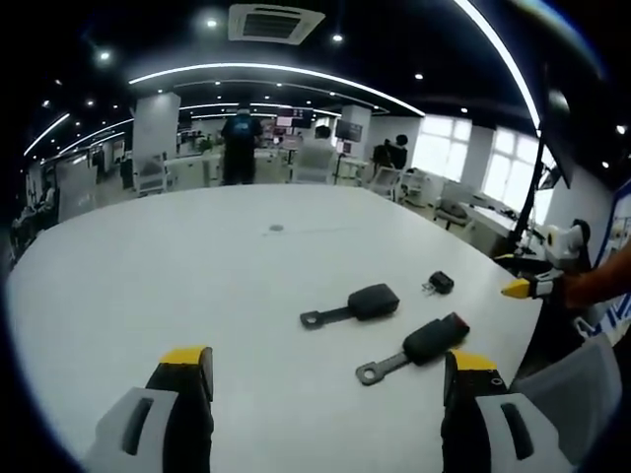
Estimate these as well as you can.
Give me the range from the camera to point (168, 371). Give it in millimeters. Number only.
62

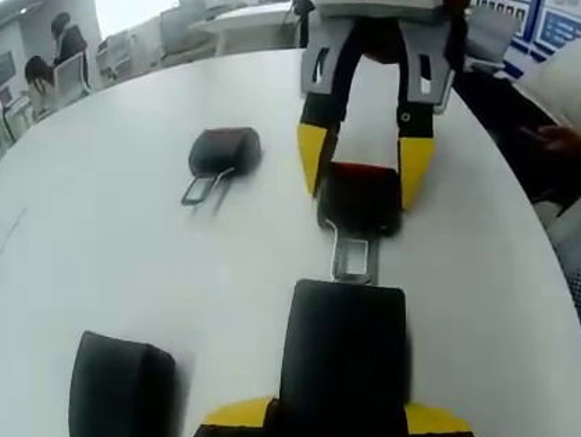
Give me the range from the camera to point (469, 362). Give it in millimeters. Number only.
112

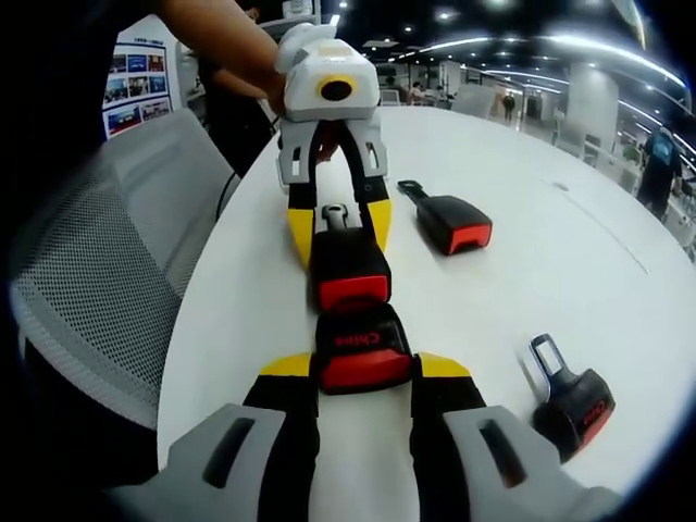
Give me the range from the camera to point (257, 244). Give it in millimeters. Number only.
240

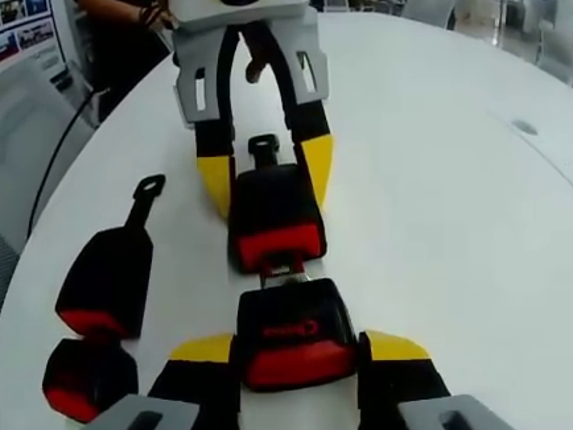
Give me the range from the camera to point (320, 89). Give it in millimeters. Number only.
157

